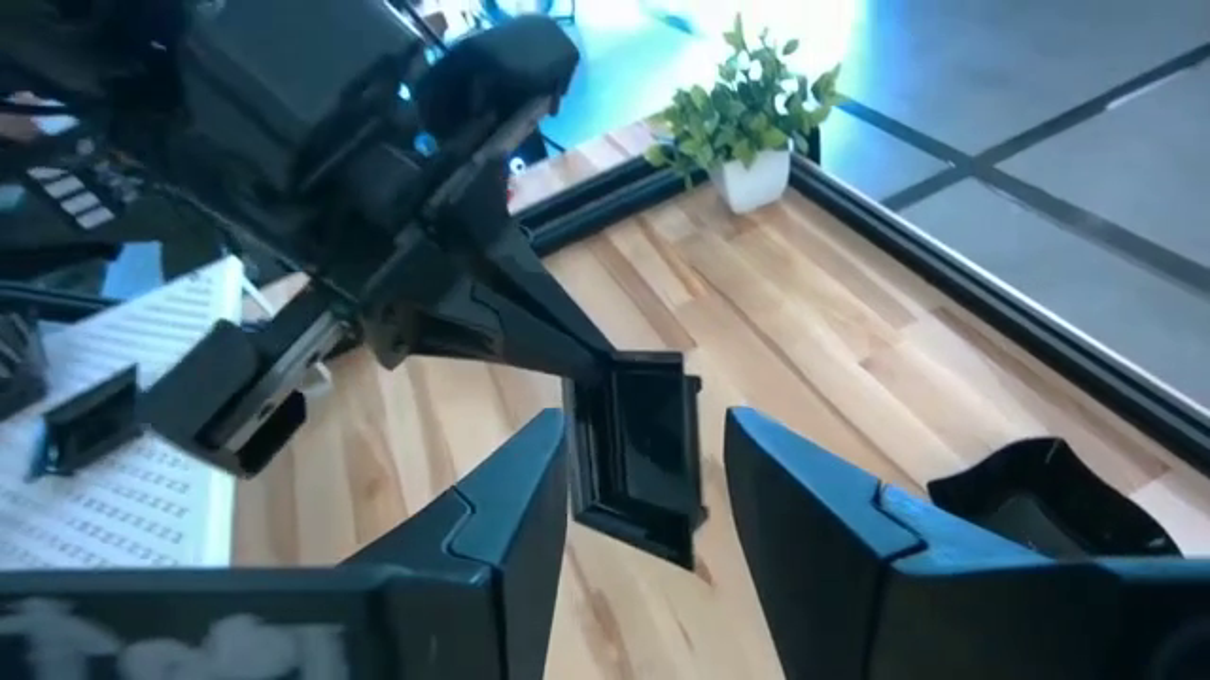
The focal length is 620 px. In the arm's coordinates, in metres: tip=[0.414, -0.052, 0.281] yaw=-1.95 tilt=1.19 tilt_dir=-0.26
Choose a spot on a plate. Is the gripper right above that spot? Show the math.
Plate: pixel (636, 454)
Going straight down, the gripper lands: below the image
Error right in the image ≈ -0.024 m
Error up in the image ≈ 0.056 m
Image right, in the arm's axes = (cos(yaw), sin(yaw)) = (cos(-1.95), sin(-1.95)) = (-0.370, -0.929)
Image up, in the arm's axes = (-sin(yaw), cos(yaw)) = (0.929, -0.370)
Move = error right × image right + error up × image up = -0.024 × (-0.370, -0.929) + 0.056 × (0.929, -0.370) = (0.061, 0.002) m
Goal = tip + move = (0.414, -0.052) + (0.061, 0.002) = (0.475, -0.050) m
Length of the move = √(0.061² + 0.002²) = 0.061 m
Lined up (within 0.02 m)? 0.061 ≥ 0.02, so no
